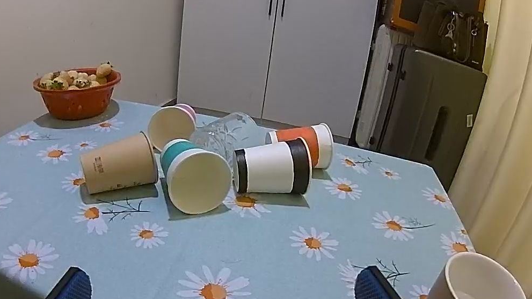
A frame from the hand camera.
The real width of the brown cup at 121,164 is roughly 6 centimetres.
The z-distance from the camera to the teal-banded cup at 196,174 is 36 centimetres.
